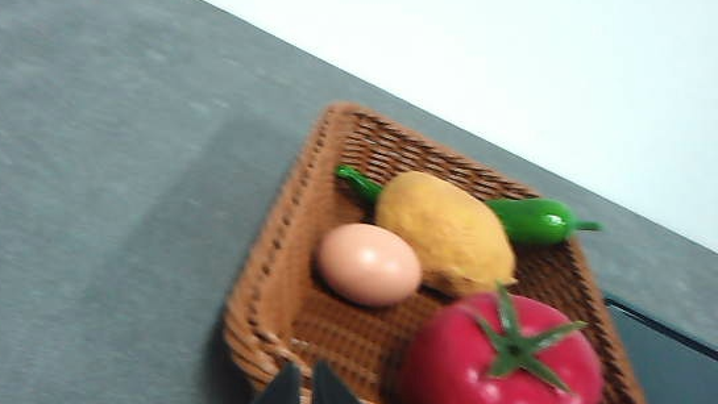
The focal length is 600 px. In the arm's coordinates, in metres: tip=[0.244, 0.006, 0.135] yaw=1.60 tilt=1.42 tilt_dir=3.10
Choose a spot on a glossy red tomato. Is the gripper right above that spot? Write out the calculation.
Glossy red tomato: pixel (501, 377)
Spot straight below the gripper: below the picture
Offset right in the picture ≈ 0.098 m
Offset up in the picture ≈ 0.083 m
Picture right, in the arm's axes = (cos(yaw), sin(yaw)) = (cos(1.60), sin(1.60)) = (-0.029, 1.000)
Picture up, in the arm's axes = (-sin(yaw), cos(yaw)) = (-1.000, -0.029)
Move = offset right · picture right + offset up · picture up = 0.098 · (-0.029, 1.000) + 0.083 · (-1.000, -0.029) = (-0.086, 0.096) m
New position = tip + move = (0.244, 0.006) + (-0.086, 0.096) = (0.158, 0.102) m
Distance to move = √((-0.086)² + 0.096²) = 0.129 m
Lined up (within 0.02 m)? 0.129 ≥ 0.02, so no
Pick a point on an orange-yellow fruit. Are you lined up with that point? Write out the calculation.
Orange-yellow fruit: pixel (444, 232)
Spot straight below the gripper: below the picture
Offset right in the picture ≈ 0.105 m
Offset up in the picture ≈ 0.208 m
Picture right, in the arm's axes = (cos(yaw), sin(yaw)) = (cos(1.60), sin(1.60)) = (-0.029, 1.000)
Picture up, in the arm's axes = (-sin(yaw), cos(yaw)) = (-1.000, -0.029)
Move = offset right · picture right + offset up · picture up = 0.105 · (-0.029, 1.000) + 0.208 · (-1.000, -0.029) = (-0.211, 0.099) m
New position = tip + move = (0.244, 0.006) + (-0.211, 0.099) = (0.033, 0.105) m
Distance to move = √((-0.211)² + 0.099²) = 0.233 m
Lined up (within 0.02 m)? 0.233 ≥ 0.02, so no
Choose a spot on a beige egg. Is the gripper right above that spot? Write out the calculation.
Beige egg: pixel (368, 263)
Spot straight below the gripper: below the picture
Offset right in the picture ≈ 0.060 m
Offset up in the picture ≈ 0.171 m
Picture right, in the arm's axes = (cos(yaw), sin(yaw)) = (cos(1.60), sin(1.60)) = (-0.029, 1.000)
Picture up, in the arm's axes = (-sin(yaw), cos(yaw)) = (-1.000, -0.029)
Move = offset right · picture right + offset up · picture up = 0.060 · (-0.029, 1.000) + 0.171 · (-1.000, -0.029) = (-0.173, 0.055) m
New position = tip + move = (0.244, 0.006) + (-0.173, 0.055) = (0.071, 0.061) m
Distance to move = √((-0.173)² + 0.055²) = 0.182 m
Lined up (within 0.02 m)? 0.182 ≥ 0.02, so no
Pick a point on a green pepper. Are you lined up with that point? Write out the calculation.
Green pepper: pixel (530, 219)
Spot straight below the gripper: below the picture
Offset right in the picture ≈ 0.176 m
Offset up in the picture ≈ 0.259 m
Picture right, in the arm's axes = (cos(yaw), sin(yaw)) = (cos(1.60), sin(1.60)) = (-0.029, 1.000)
Picture up, in the arm's axes = (-sin(yaw), cos(yaw)) = (-1.000, -0.029)
Move = offset right · picture right + offset up · picture up = 0.176 · (-0.029, 1.000) + 0.259 · (-1.000, -0.029) = (-0.264, 0.168) m
New position = tip + move = (0.244, 0.006) + (-0.264, 0.168) = (-0.020, 0.174) m
Distance to move = √((-0.264)² + 0.168²) = 0.313 m
Lined up (within 0.02 m)? 0.313 ≥ 0.02, so no
